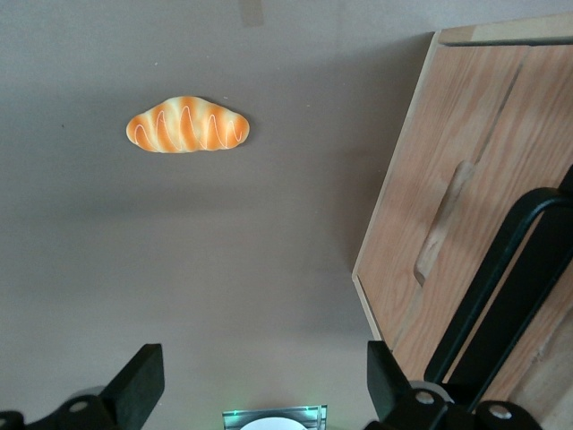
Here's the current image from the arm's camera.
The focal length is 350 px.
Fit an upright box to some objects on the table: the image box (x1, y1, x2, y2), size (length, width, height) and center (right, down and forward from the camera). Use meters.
- orange striped bread: [126, 96, 250, 153], [0.132, 0.057, 0.037], [-0.111, -0.105, 0.399] m

